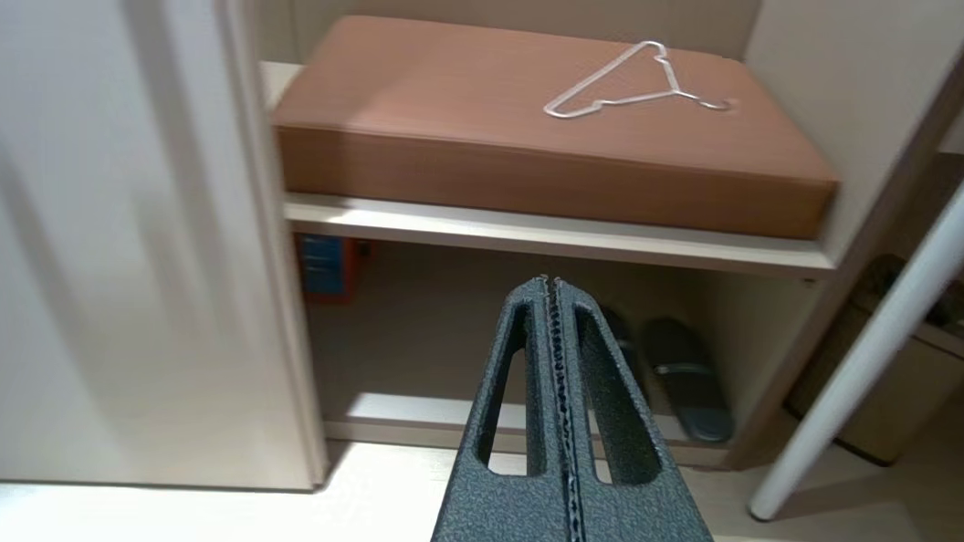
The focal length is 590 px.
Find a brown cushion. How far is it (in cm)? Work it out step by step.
Position in the image: (413, 121)
Opposite edges: (282, 98), (815, 149)
Apparent size = sqrt((815 - 282)**2 + (149 - 98)**2) = 535 px
Actual size ~ 65.1 cm
Distance = focal length * actual size / apparent size = 590 * 65.1 / 535 = 71.8 cm
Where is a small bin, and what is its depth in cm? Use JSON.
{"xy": [952, 340], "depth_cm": 81.9}
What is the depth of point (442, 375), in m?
1.002
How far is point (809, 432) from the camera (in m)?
0.765
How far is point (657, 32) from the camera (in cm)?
98.0
